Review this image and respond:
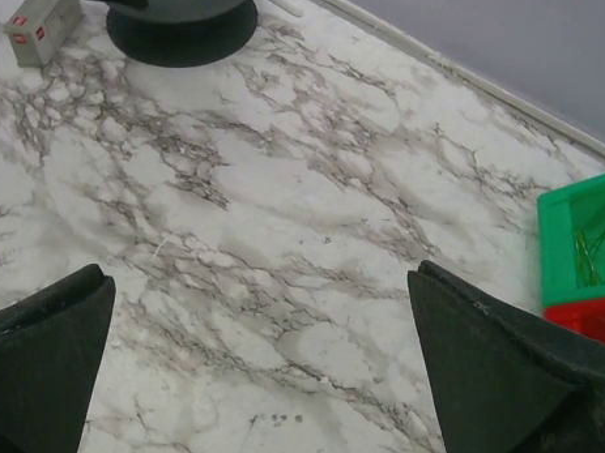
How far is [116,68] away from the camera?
0.60 meters

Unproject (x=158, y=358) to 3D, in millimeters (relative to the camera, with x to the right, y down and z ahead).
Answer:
(-121, 110, 427)

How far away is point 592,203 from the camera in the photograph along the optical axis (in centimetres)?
49.0

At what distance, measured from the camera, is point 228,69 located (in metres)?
0.62

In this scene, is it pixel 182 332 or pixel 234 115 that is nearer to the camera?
pixel 182 332

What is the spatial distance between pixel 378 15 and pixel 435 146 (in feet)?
0.79

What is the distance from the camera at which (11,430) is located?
0.09 m

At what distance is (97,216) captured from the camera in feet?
1.62

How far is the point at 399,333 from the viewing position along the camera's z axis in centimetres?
45.6

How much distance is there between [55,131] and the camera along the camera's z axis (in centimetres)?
54.7

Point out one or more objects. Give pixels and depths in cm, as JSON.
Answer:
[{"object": "desk", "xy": [288, 218], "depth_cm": 51.0}, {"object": "bin", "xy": [587, 204], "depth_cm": 49.1}]

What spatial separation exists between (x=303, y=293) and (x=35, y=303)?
0.37m

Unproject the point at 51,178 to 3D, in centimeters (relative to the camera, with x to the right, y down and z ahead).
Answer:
(-25.9, -5.0, 51.4)

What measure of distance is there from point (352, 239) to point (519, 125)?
0.26m

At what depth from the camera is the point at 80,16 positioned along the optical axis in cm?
64.6

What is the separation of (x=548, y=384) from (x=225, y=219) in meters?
0.44

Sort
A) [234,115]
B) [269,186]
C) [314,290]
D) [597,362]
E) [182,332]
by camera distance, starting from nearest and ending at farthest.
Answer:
[597,362]
[182,332]
[314,290]
[269,186]
[234,115]

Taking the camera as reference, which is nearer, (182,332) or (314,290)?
(182,332)
